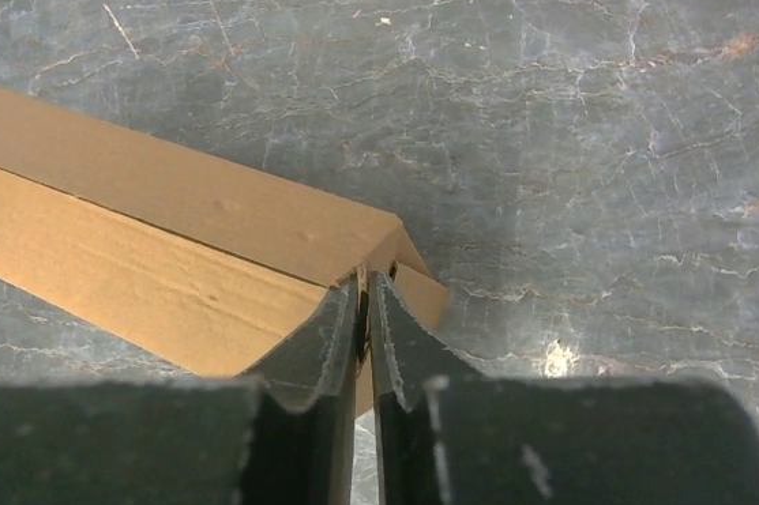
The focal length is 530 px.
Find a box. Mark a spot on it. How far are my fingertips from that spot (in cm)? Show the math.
Where the fingertips would meet: at (364, 282), depth ≈ 14.9 cm
Box: at (190, 253), depth ≈ 17.9 cm
Forward = object depth − fingertip depth = 17.9 − 14.9 = 3.0 cm
Right of the fingertips ≈ -5.9 cm
Down from the fingertips ≈ -0.5 cm
Total distance = √(forward² + right² + down²) = √(3.0² + (-5.9)² + (-0.5)²) = 6.6 cm
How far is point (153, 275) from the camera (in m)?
0.19
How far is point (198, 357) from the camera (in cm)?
18.9
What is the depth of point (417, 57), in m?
0.38
